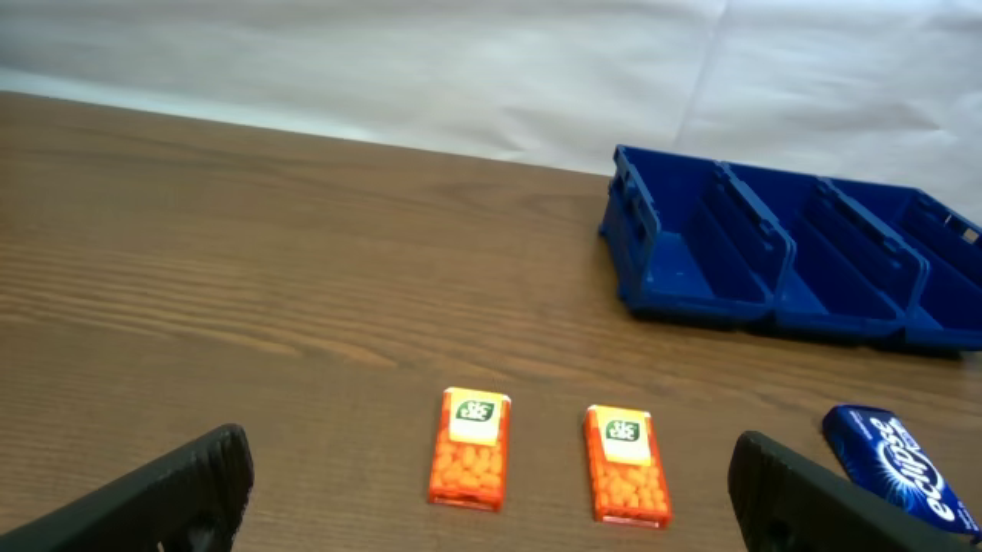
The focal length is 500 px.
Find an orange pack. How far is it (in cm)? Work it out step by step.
Pixel: (471, 436)
Edges: (464, 505), (481, 391)
Size in the image = √((481 − 464)² + (505 − 391)²) = 115 px
Real size ≈ 6.3 cm
Distance = focal length × real size ÷ size in the image = 500 × 6.3 ÷ 115 = 27.4 cm
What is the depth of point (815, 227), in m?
0.440
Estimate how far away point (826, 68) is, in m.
0.501
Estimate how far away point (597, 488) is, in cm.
25.0
